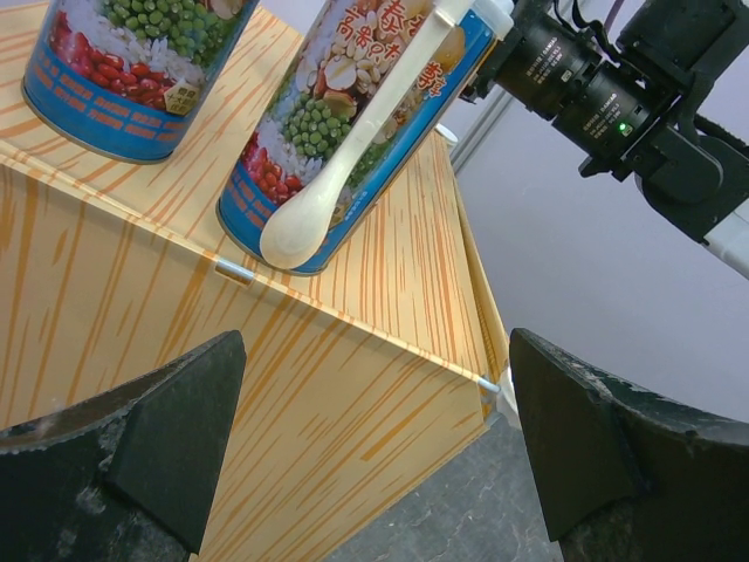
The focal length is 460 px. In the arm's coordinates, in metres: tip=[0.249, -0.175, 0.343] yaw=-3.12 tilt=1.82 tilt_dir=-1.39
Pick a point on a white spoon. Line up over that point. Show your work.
White spoon: at (295, 231)
Where the gripper would land: (319, 410)
Offset right in the image: about -0.034 m
Offset up in the image: about 0.055 m
Image right, in the arm's axes = (cos(yaw), sin(yaw)) = (cos(-3.12), sin(-3.12)) = (-1.000, -0.022)
Image up, in the arm's axes = (-sin(yaw), cos(yaw)) = (0.022, -1.000)
Move = offset right * image right + offset up * image up = -0.034 * (-1.000, -0.022) + 0.055 * (0.022, -1.000) = (0.035, -0.054) m
Goal = tip + move = (0.249, -0.175) + (0.035, -0.054) = (0.284, -0.229) m
Length of the move = sqrt(0.035^2 + (-0.054)^2) = 0.064 m
Lined up already (within 0.02 m)? 0.064 >= 0.02, so no
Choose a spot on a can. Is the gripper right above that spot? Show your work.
Can: at (121, 75)
Where the gripper would land: (319, 410)
Offset right in the image: about -0.120 m
Offset up in the image: about 0.078 m
Image right, in the arm's axes = (cos(yaw), sin(yaw)) = (cos(-3.12), sin(-3.12)) = (-1.000, -0.022)
Image up, in the arm's axes = (-sin(yaw), cos(yaw)) = (0.022, -1.000)
Move = offset right * image right + offset up * image up = -0.120 * (-1.000, -0.022) + 0.078 * (0.022, -1.000) = (0.122, -0.075) m
Goal = tip + move = (0.249, -0.175) + (0.122, -0.075) = (0.371, -0.250) m
Length of the move = sqrt(0.122^2 + (-0.075)^2) = 0.143 m
Lined up (within 0.02 m)? 0.143 >= 0.02, so no
